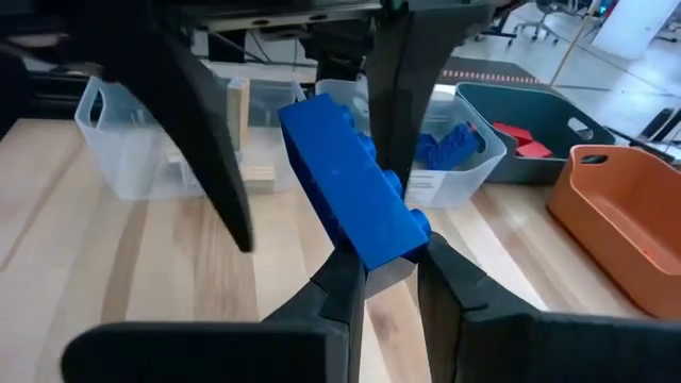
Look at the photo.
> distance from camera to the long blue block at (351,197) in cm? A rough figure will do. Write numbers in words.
Ten centimetres
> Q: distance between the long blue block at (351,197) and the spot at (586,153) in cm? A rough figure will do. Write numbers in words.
Forty-five centimetres
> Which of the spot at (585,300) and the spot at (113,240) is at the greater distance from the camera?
The spot at (585,300)
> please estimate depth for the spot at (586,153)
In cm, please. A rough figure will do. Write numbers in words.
Forty-three centimetres
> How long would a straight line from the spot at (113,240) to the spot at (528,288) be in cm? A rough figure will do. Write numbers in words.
Thirty-eight centimetres
